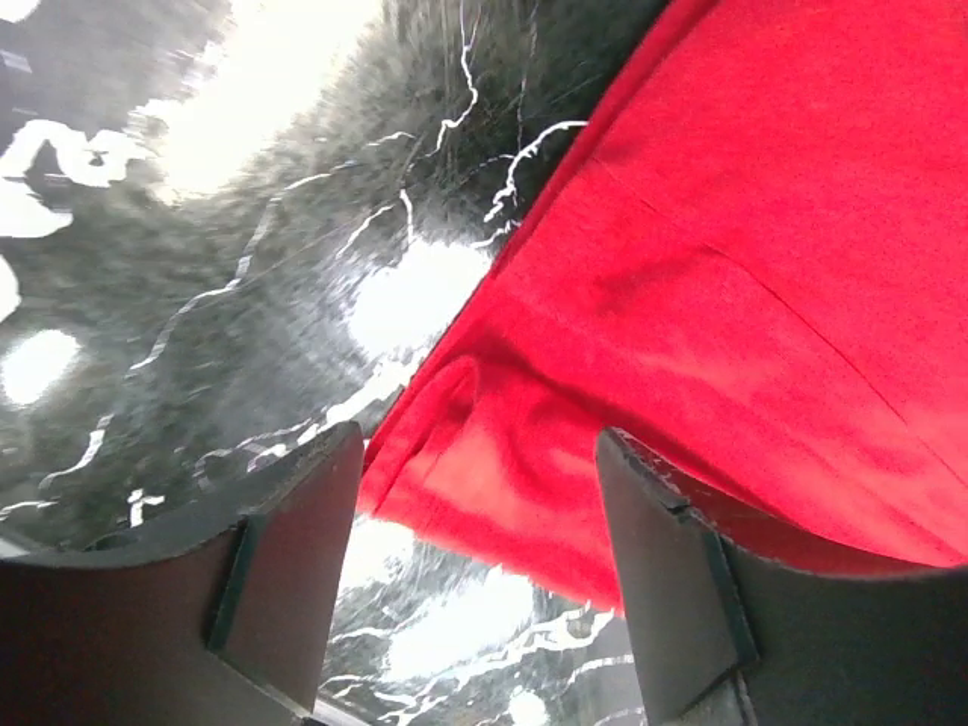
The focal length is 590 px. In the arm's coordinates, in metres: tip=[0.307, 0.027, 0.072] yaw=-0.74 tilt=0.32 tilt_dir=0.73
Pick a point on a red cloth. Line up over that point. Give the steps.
Red cloth: at (731, 283)
Going straight down, the gripper lands at: (475, 340)
Gap right in the picture ≈ 0.080 m
Gap up in the picture ≈ 0.023 m
Picture right, in the arm's axes = (cos(yaw), sin(yaw)) = (cos(-0.74), sin(-0.74)) = (0.738, -0.674)
Picture up, in the arm's axes = (-sin(yaw), cos(yaw)) = (0.674, 0.738)
Move = gap right × picture right + gap up × picture up = 0.080 × (0.738, -0.674) + 0.023 × (0.674, 0.738) = (0.075, -0.037) m
Target = tip + move = (0.307, 0.027) + (0.075, -0.037) = (0.382, -0.010) m
Length of the move = √(0.075² + (-0.037)²) = 0.084 m
Lined up before moving (within 0.02 m)? 0.084 ≥ 0.02, so no
